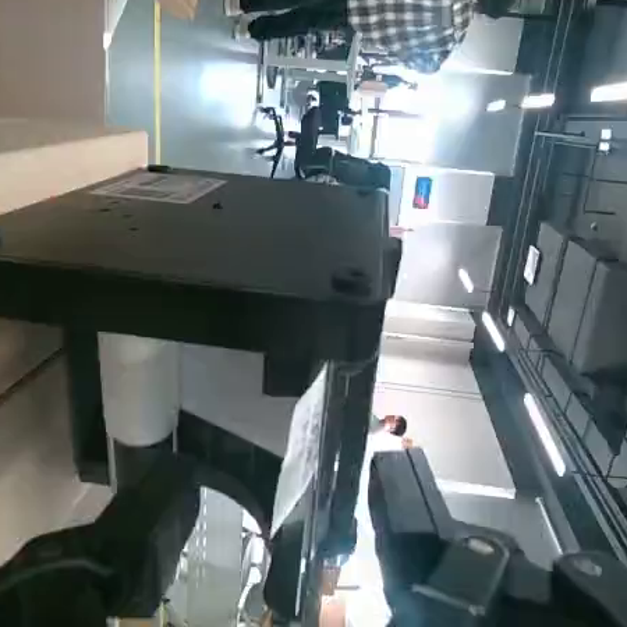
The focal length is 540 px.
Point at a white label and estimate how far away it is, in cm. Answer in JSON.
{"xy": [304, 442], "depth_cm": 18.3}
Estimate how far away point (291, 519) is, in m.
0.232
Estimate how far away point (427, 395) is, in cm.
671.4
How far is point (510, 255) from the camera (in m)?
6.972
